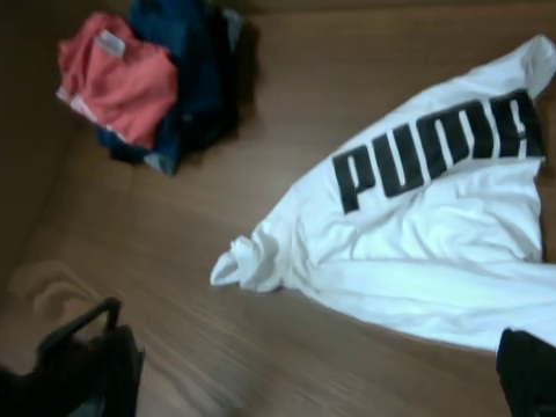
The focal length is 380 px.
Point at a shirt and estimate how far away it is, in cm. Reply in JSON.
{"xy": [445, 232], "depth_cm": 43.6}
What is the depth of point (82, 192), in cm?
74.0
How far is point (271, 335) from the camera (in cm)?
48.9
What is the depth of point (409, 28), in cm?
53.6
